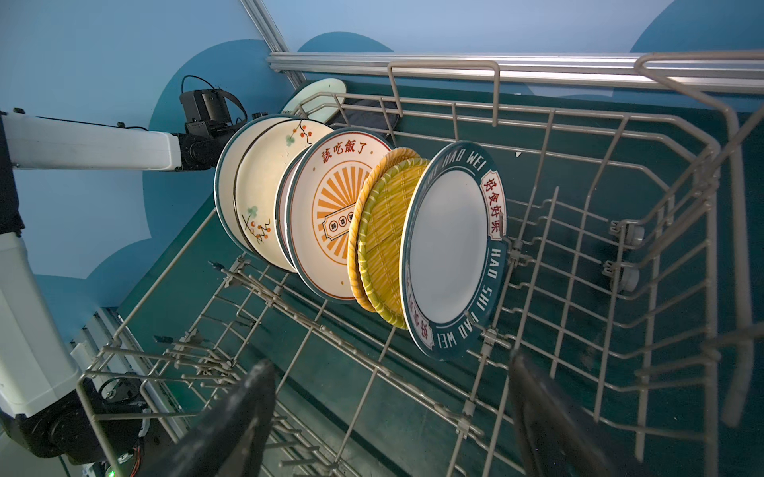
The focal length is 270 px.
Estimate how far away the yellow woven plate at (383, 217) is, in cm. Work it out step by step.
Physical span ≈ 14.0 cm
Opposite edges: (378, 312), (397, 164)
Span in pixels = √((397 − 378)² + (312 − 164)²) = 149 px
Depth = focal length × physical span ÷ span in pixels = 270 × 14.0 ÷ 149 = 25.4 cm
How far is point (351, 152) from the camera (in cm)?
33.1
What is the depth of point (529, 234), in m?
0.363
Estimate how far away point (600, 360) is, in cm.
28.2
